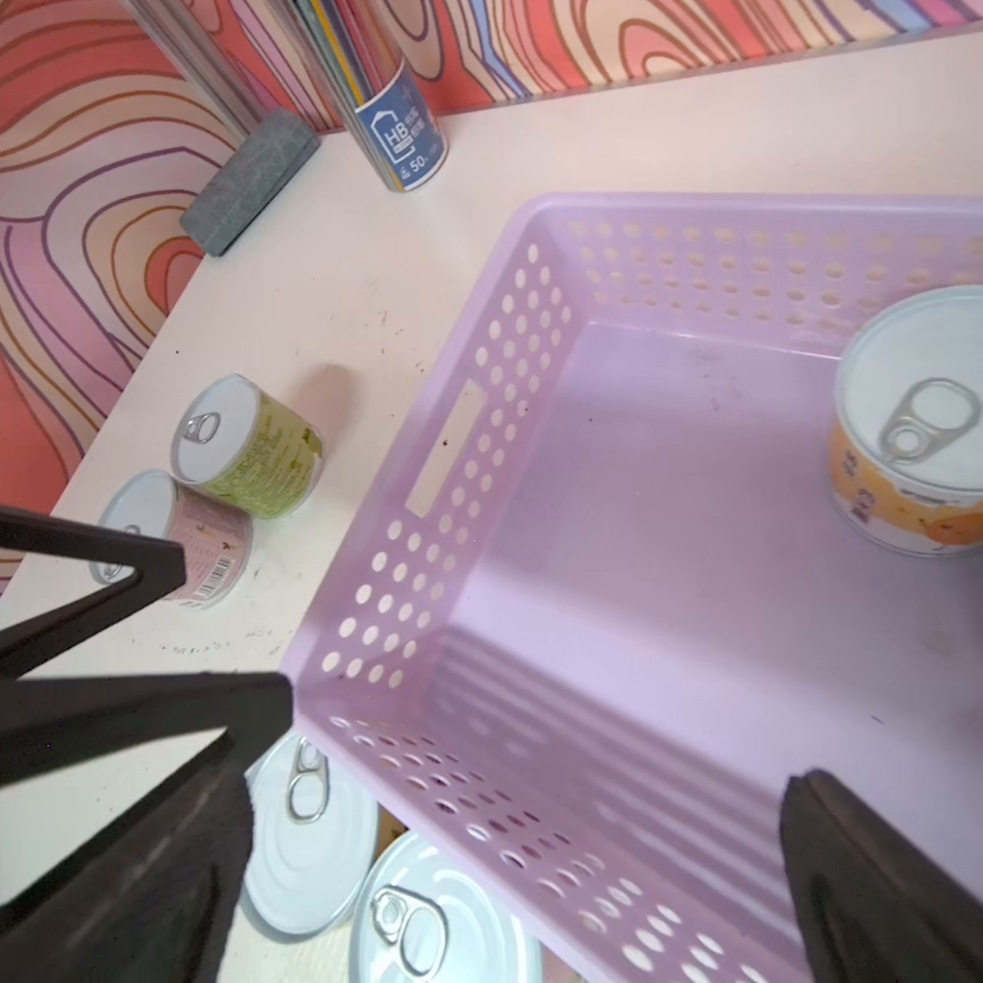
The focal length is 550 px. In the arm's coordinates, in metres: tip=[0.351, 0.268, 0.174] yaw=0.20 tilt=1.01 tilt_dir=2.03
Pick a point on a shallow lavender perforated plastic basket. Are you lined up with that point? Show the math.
Shallow lavender perforated plastic basket: pixel (609, 629)
Going straight down, the gripper lands at: (677, 807)
Offset right in the image ≈ -0.024 m
Offset up in the image ≈ 0.071 m
Image right, in the arm's axes = (cos(yaw), sin(yaw)) = (cos(0.20), sin(0.20)) = (0.980, 0.199)
Image up, in the arm's axes = (-sin(yaw), cos(yaw)) = (-0.199, 0.980)
Move = offset right × image right + offset up × image up = -0.024 × (0.980, 0.199) + 0.071 × (-0.199, 0.980) = (-0.038, 0.065) m
Goal = tip + move = (0.351, 0.268) + (-0.038, 0.065) = (0.313, 0.333) m
Length of the move = √((-0.038)² + 0.065²) = 0.075 m
Lined up (within 0.02 m)? 0.075 ≥ 0.02, so no
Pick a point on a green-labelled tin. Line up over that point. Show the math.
Green-labelled tin: pixel (248, 452)
Going straight down, the gripper lands at: (677, 807)
Offset right in the image ≈ -0.235 m
Offset up in the image ≈ 0.183 m
Image right, in the arm's axes = (cos(yaw), sin(yaw)) = (cos(0.20), sin(0.20)) = (0.980, 0.199)
Image up, in the arm's axes = (-sin(yaw), cos(yaw)) = (-0.199, 0.980)
Move = offset right × image right + offset up × image up = -0.235 × (0.980, 0.199) + 0.183 × (-0.199, 0.980) = (-0.267, 0.133) m
Goal = tip + move = (0.351, 0.268) + (-0.267, 0.133) = (0.084, 0.401) m
Length of the move = √((-0.267)² + 0.133²) = 0.298 m
Lined up to begin with (within 0.02 m)? 0.298 ≥ 0.02, so no
